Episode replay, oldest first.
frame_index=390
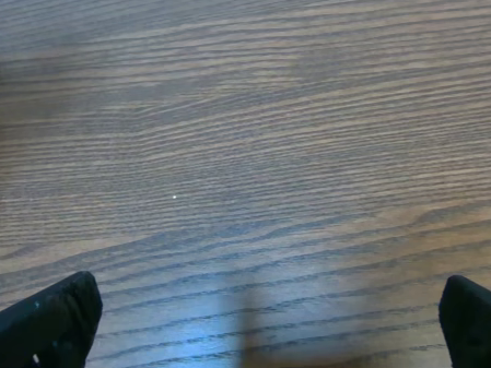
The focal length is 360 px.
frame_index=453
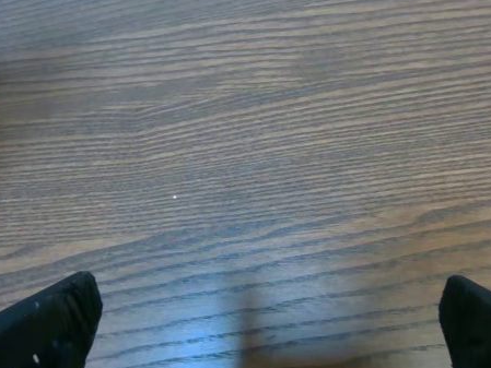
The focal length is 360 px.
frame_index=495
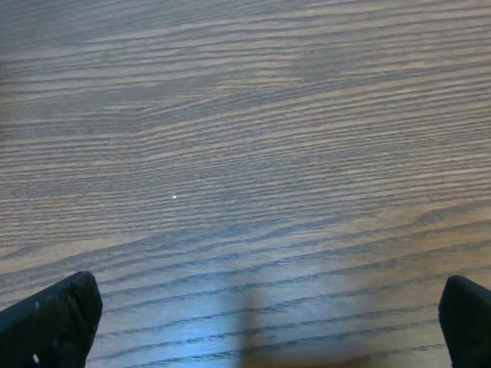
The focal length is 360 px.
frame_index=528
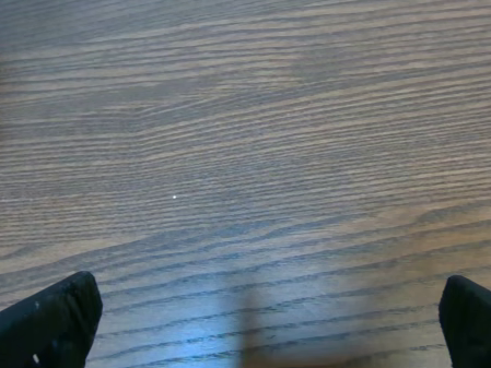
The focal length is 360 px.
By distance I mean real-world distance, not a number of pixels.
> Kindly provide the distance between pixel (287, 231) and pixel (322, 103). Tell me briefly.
Straight line: 8.7 centimeters.
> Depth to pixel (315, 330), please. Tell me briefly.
The depth is 17.3 centimeters.
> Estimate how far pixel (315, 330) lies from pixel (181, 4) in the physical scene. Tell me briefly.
Roughly 25.7 centimeters.
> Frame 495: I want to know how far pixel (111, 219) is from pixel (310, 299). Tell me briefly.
Somewhere around 12.5 centimeters.
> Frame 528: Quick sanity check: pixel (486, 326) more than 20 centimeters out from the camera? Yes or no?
No
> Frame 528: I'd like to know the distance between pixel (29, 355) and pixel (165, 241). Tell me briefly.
That's roughly 13.1 centimeters.
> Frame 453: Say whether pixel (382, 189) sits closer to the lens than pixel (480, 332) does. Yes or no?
No
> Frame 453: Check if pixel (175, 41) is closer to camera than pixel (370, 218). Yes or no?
No
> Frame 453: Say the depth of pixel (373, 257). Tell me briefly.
That's 18.1 centimeters.
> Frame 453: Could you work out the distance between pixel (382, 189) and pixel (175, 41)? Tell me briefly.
Best guess: 18.5 centimeters.
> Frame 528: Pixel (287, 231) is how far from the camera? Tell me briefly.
Somewhere near 19.5 centimeters.
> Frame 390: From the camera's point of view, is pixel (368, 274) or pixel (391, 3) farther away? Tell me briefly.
Pixel (391, 3) lies farther out.
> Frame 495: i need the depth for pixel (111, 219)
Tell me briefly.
Its depth is about 21.8 centimeters.
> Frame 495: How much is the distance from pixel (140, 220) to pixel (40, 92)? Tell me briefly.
They're about 14.1 centimeters apart.
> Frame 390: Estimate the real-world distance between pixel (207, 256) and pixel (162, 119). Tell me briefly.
Looks like 10.1 centimeters.
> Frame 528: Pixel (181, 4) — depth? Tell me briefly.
Looks like 28.7 centimeters.
